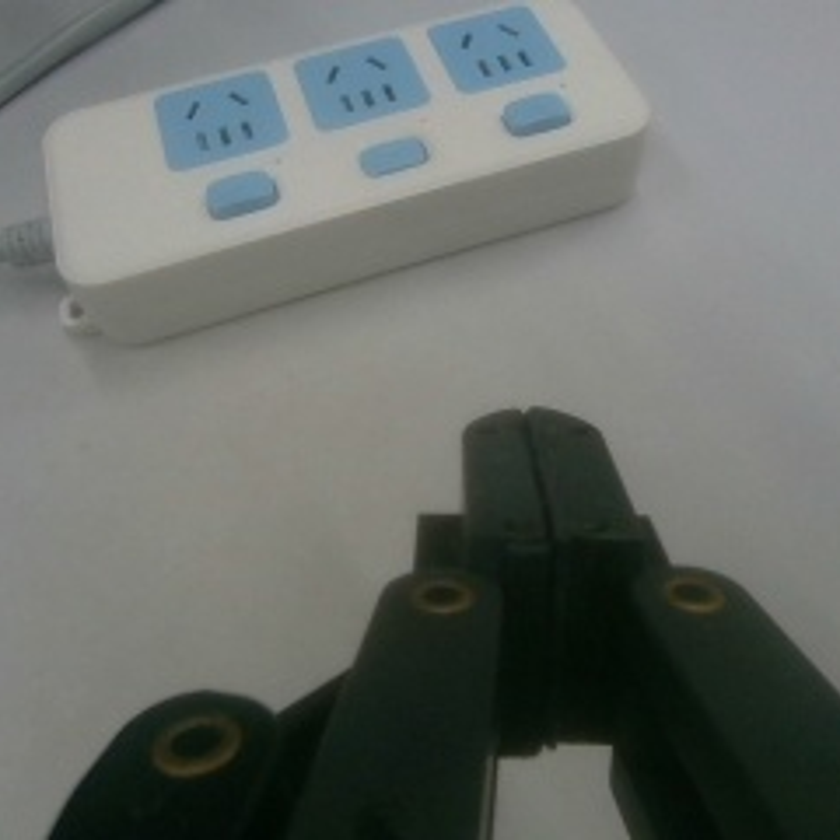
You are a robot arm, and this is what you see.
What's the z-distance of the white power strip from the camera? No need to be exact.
Around 202 millimeters
